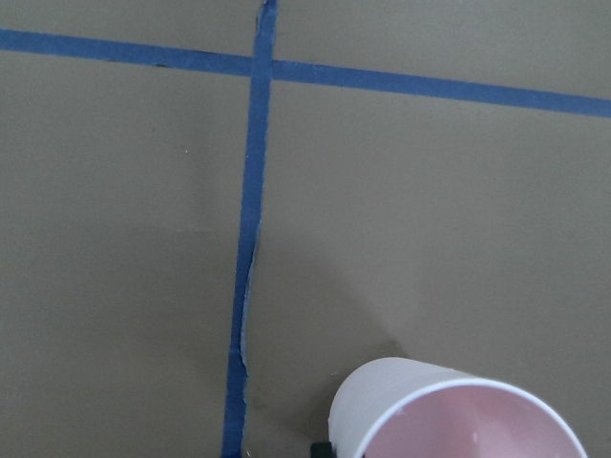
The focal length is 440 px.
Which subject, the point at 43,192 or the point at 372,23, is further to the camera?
the point at 372,23

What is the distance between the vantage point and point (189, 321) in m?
0.207

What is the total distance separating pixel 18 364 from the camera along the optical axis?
19.7cm

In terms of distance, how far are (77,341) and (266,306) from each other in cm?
8.7

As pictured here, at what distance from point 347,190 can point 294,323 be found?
0.070 m

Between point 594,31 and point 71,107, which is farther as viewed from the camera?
point 594,31

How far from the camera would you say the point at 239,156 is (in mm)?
214

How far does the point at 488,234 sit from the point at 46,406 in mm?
224

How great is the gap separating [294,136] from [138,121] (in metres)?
0.074

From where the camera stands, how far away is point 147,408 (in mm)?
203

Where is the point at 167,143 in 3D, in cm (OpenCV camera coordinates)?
(-6.6, -4.2, 21.0)

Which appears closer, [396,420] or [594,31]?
[396,420]

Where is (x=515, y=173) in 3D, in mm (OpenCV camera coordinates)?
(108, -30, 230)

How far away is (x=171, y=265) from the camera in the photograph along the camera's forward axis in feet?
0.681

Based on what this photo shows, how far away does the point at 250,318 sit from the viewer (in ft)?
0.690

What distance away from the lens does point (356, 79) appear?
22.2 cm

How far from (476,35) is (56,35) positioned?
0.682 feet

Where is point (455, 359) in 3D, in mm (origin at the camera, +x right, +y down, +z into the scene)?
(74, 63, 220)

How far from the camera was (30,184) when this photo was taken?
0.664 feet

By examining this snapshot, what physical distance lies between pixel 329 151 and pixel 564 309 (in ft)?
0.479

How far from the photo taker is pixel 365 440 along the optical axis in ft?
0.509
